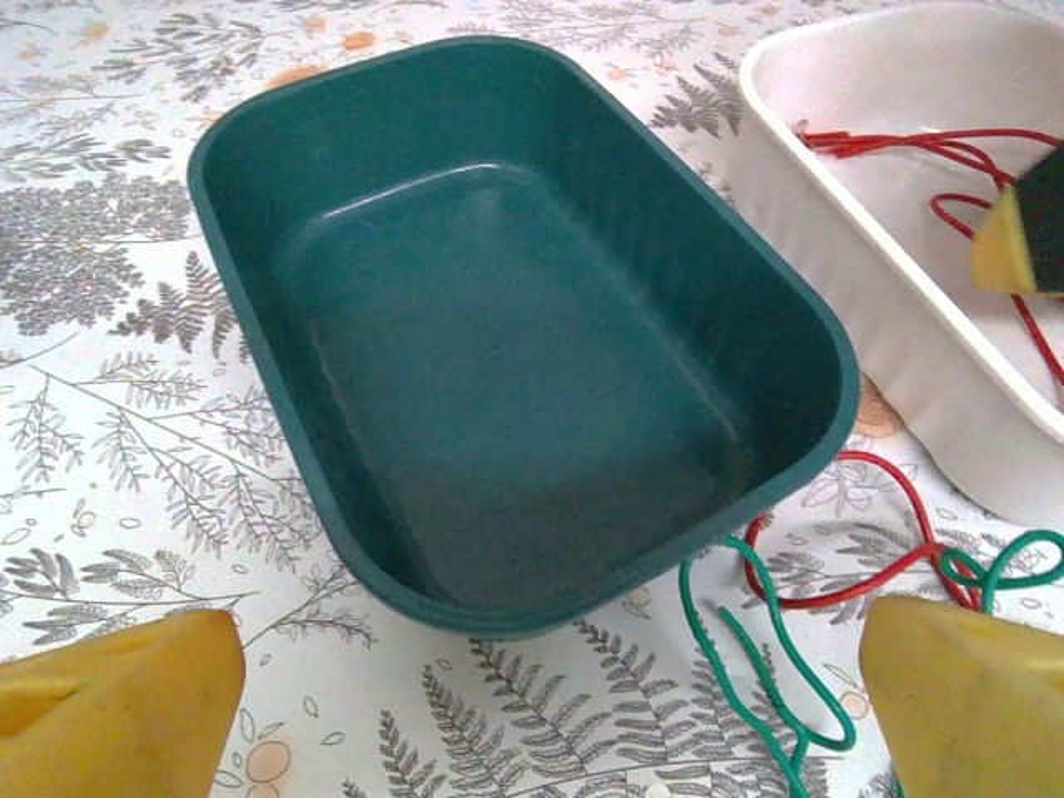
Is the teal tray @ (544, 373) narrower than a width of 0.086 m?
a) Yes b) No
b)
Along the camera's axes, how far is it from the white plastic tray @ (943, 348) to the teal tray @ (544, 373) in each of left/right, up/down and forward/back?
a) 0.13 m left; 0.01 m down; 0.05 m forward b) 0.13 m right; 0.01 m down; 0.05 m forward
a)
